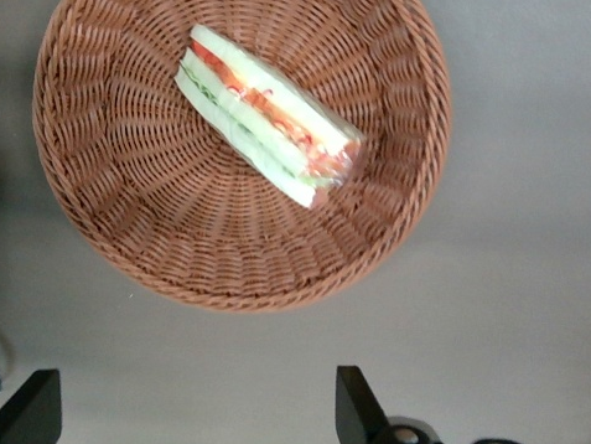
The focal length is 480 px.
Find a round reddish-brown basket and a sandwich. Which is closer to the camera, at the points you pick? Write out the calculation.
Round reddish-brown basket: at (115, 216), depth ~ 38.4 cm
Sandwich: at (271, 114), depth ~ 28.7 cm
Depths: 28.7 < 38.4
Answer: sandwich
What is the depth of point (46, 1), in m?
0.362
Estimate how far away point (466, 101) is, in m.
0.387
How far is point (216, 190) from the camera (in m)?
0.397
